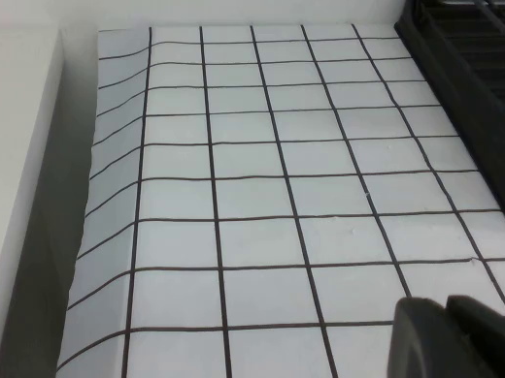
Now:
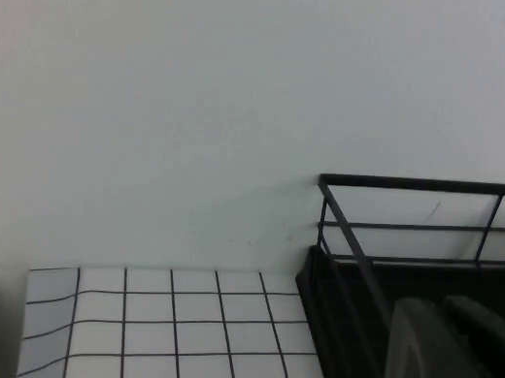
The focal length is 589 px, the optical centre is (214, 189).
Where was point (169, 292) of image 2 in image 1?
[250, 47]
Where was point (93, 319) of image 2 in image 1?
[170, 69]
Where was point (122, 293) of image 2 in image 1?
[199, 49]
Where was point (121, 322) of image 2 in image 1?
[201, 71]
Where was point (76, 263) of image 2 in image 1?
[147, 23]
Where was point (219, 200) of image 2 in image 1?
out of view
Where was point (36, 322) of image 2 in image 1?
[110, 73]
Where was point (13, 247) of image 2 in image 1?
[78, 3]
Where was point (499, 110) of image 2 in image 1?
out of view
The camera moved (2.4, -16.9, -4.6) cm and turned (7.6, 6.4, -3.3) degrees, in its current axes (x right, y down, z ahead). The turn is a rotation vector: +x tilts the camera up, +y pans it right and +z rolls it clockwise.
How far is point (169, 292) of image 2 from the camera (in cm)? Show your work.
Match in image 1: (250, 47)
Lens distortion: small
With the camera's turn undone = (250, 47) rotated by (-7.6, -6.4, 3.3) degrees = (190, 128)
Shift in y = 128 - 292 = -164 px
Pixels from centre = 128 - 189 = -61 px
Depth = (focal length × move down - pixels from centre × move ahead) / shift = (589 × (-16.9) - (-61) × (-4.6)) / (-164) = (-9954.1 - 280.6) / (-164) = -10234.7 / (-164) = 62.4 cm
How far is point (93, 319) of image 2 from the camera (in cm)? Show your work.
Match in image 1: (170, 69)
Lens distortion: small
With the camera's turn undone = (170, 69) rotated by (-7.6, -6.4, 3.3) degrees = (109, 143)
Shift in y = 143 - 319 = -176 px
Pixels from centre = 143 - 189 = -46 px
Depth = (focal length × move down - pixels from centre × move ahead) / shift = (589 × (-16.9) - (-46) × (-4.6)) / (-176) = (-9954.1 - 211.6) / (-176) = -10165.7 / (-176) = 57.8 cm
